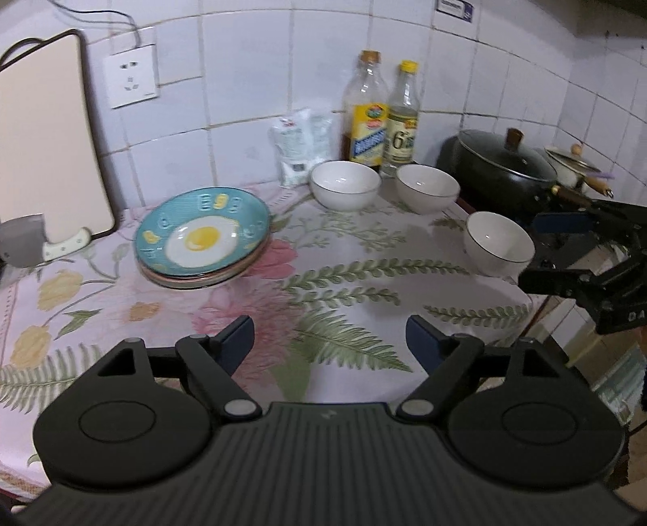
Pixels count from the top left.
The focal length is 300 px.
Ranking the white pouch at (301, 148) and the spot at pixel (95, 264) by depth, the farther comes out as the white pouch at (301, 148).
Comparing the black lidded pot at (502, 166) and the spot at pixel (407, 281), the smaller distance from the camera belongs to the spot at pixel (407, 281).
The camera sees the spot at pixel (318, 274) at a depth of 16 inches.
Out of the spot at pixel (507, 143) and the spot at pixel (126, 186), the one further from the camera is the spot at pixel (507, 143).
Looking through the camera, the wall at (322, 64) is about 19 inches away.
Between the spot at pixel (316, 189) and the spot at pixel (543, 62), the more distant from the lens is the spot at pixel (543, 62).
